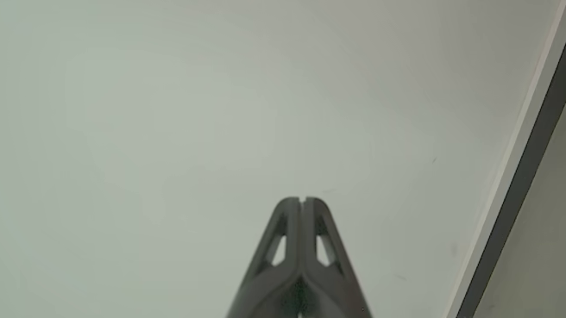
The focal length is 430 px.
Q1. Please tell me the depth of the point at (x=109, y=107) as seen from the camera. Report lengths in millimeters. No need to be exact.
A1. 674

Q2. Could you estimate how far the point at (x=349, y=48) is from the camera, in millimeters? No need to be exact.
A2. 635

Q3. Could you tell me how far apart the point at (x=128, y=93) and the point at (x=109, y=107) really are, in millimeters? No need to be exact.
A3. 39

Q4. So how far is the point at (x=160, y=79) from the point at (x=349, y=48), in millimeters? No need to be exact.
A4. 285

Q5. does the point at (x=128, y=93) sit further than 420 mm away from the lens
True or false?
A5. True

